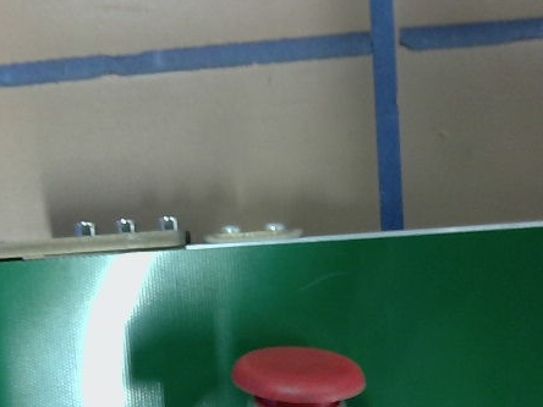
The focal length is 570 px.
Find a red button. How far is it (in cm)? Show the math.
Location: (310, 377)
Endpoints: (234, 380), (365, 380)
Size in pixels = 365 − 234 = 131 px
Physical size ≈ 4.2 cm
Depth = focal length × physical size / size in pixels = 570 × 4.2 / 131 = 18.3 cm
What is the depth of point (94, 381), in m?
0.195
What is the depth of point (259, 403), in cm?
18.1
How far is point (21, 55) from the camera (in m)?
0.257
